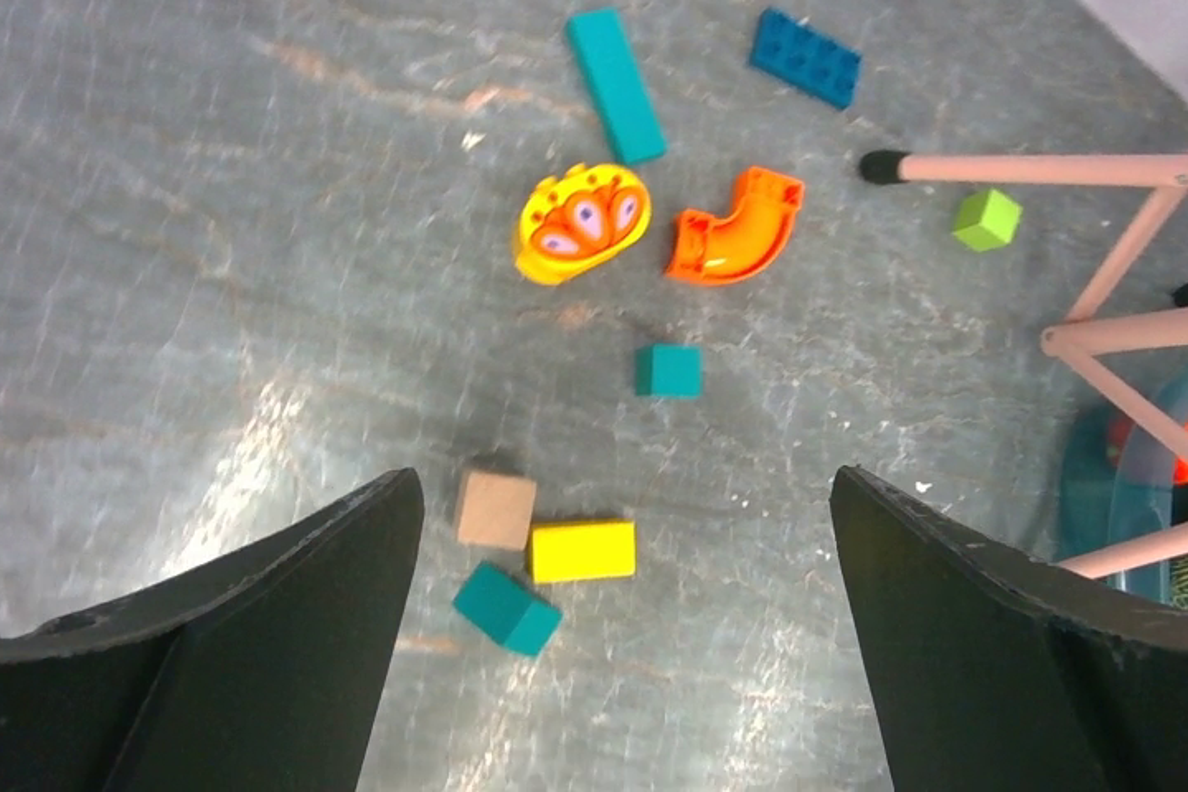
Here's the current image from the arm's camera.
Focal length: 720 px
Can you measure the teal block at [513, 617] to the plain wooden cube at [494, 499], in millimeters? Straight line: 56 millimeters.
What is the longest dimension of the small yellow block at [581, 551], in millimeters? Looks like 50 millimeters.
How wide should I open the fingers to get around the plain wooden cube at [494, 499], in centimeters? Approximately 3.1 centimeters.
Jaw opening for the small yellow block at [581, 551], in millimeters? That'd be about 26 millimeters.
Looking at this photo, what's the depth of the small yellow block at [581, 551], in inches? Looks like 13.4 inches.
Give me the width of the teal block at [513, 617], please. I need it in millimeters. My estimate is 26 millimeters.
